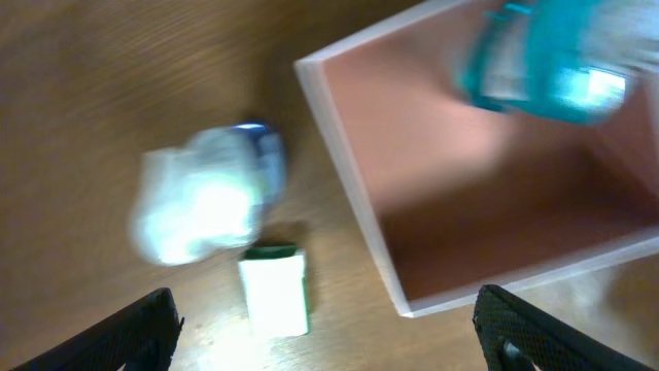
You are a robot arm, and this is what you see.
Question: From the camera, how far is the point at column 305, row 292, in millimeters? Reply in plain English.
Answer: Measured from the camera, the point at column 305, row 292 is 349 millimeters away.

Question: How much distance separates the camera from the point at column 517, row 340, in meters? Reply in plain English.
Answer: The point at column 517, row 340 sits 0.08 meters from the camera.

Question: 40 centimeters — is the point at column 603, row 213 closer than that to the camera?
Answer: Yes

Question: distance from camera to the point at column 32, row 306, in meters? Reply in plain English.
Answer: From where the picture was taken, the point at column 32, row 306 is about 0.39 meters away.

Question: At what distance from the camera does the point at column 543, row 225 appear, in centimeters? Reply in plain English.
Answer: From the lens, the point at column 543, row 225 is about 29 centimeters away.

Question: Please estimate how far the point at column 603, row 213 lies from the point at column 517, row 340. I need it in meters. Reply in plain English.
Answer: distance from the point at column 603, row 213 to the point at column 517, row 340 is roughly 0.26 meters

